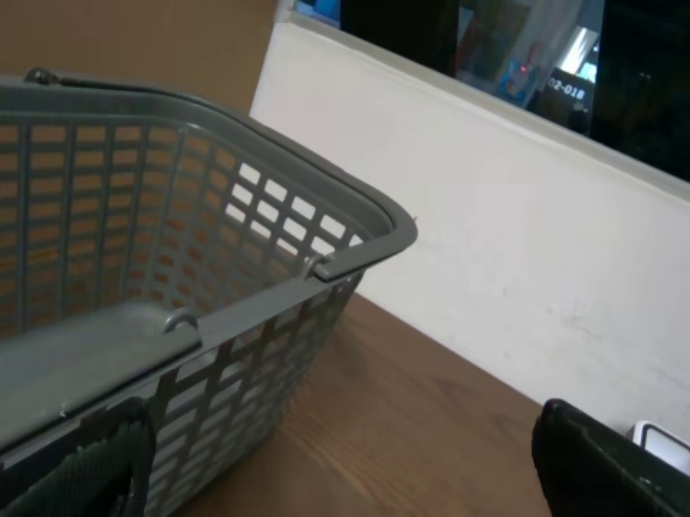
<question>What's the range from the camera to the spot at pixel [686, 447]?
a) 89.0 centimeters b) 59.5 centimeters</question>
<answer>b</answer>
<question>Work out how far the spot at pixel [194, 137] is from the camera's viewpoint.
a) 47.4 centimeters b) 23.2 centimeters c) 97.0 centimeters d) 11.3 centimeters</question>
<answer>a</answer>
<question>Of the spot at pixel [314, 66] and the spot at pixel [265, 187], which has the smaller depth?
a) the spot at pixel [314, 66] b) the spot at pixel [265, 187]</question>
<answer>b</answer>
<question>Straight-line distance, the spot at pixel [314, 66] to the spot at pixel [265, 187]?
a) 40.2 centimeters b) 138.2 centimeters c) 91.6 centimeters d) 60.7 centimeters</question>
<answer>a</answer>
